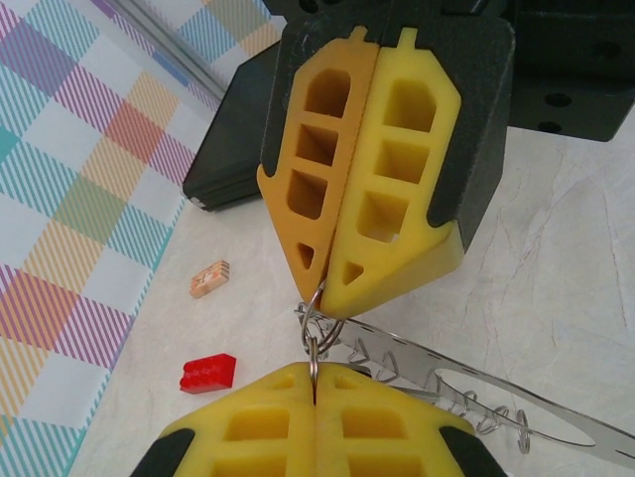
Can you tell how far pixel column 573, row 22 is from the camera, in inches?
3.4 in

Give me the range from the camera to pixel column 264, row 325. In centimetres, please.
42.1 cm

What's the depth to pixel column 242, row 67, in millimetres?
705 mm

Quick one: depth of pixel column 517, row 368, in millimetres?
252 mm

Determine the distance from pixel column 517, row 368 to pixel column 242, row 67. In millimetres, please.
656 mm

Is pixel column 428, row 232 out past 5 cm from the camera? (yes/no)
yes

